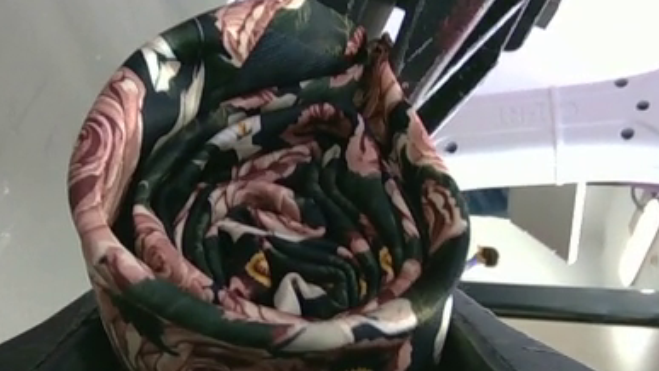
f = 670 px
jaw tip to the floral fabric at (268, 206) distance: 32 millimeters
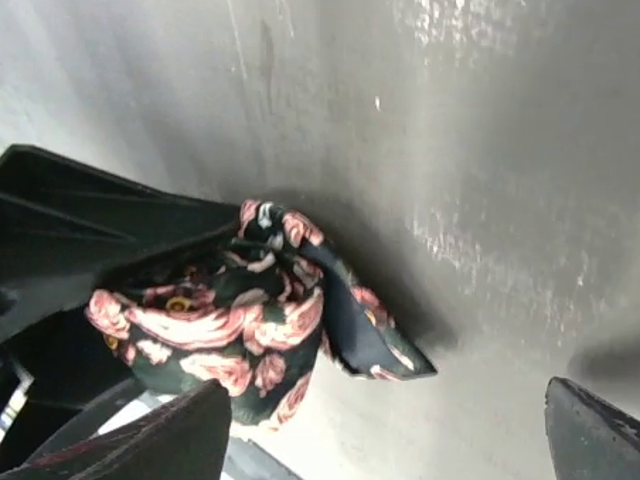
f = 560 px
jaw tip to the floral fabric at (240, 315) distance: 55 millimeters
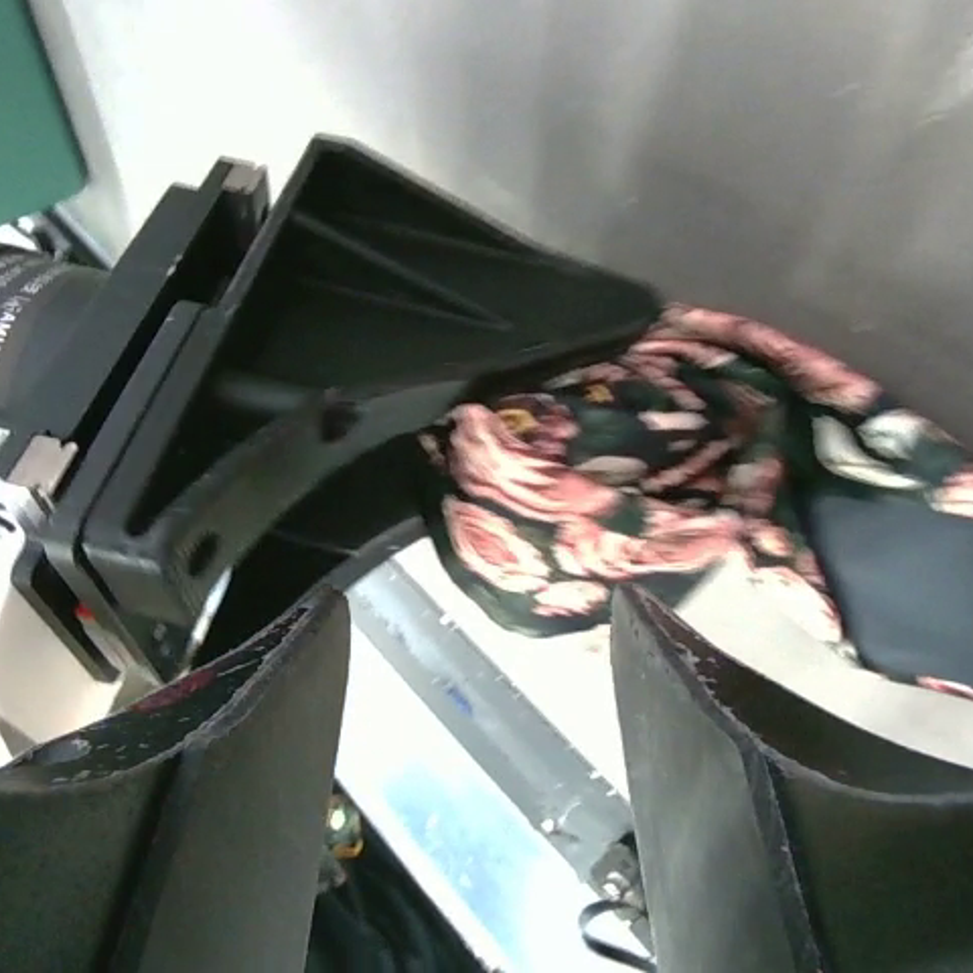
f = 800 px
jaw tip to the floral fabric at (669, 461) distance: 45 millimeters
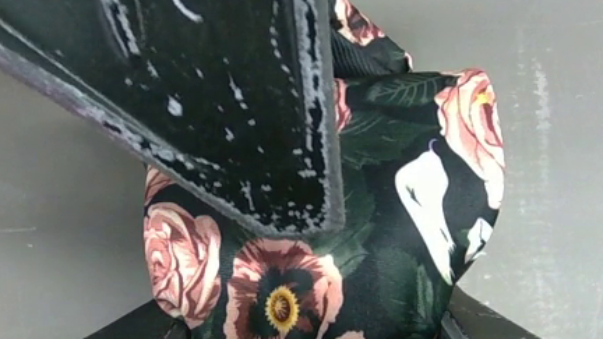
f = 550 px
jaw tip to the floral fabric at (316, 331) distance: 61 millimeters
